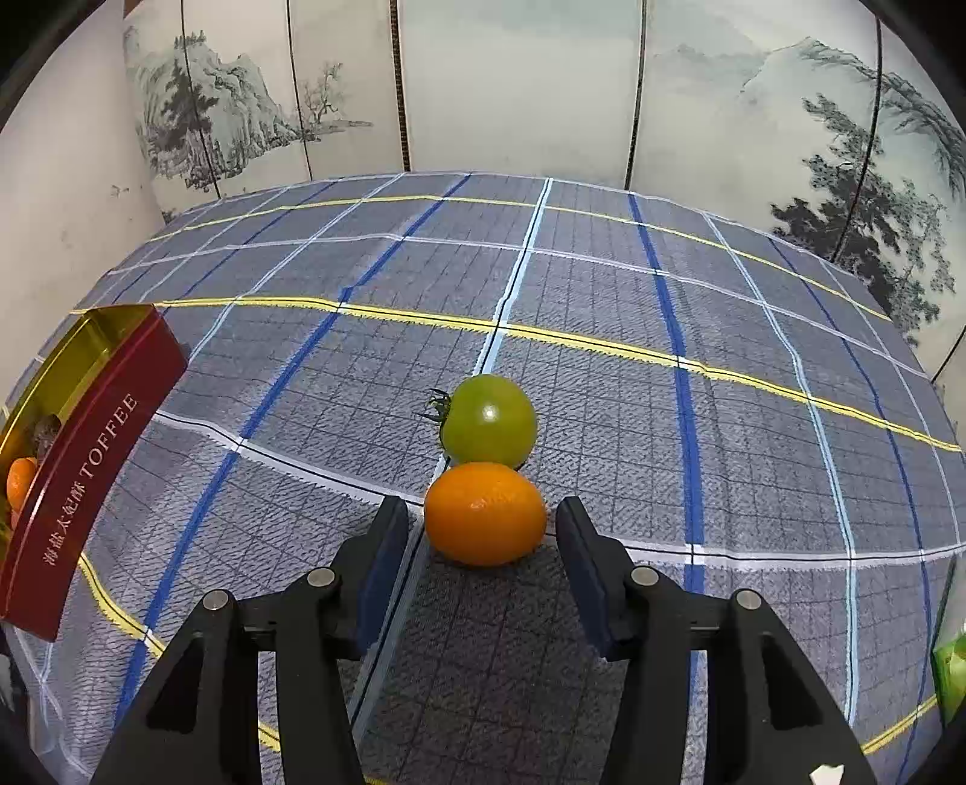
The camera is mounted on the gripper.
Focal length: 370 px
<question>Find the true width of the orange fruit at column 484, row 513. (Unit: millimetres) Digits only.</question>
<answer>37</answer>
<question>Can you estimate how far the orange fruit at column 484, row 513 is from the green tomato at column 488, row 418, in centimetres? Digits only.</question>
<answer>3.5</answer>
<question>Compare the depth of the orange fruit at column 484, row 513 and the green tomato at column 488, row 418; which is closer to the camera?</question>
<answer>orange fruit</answer>
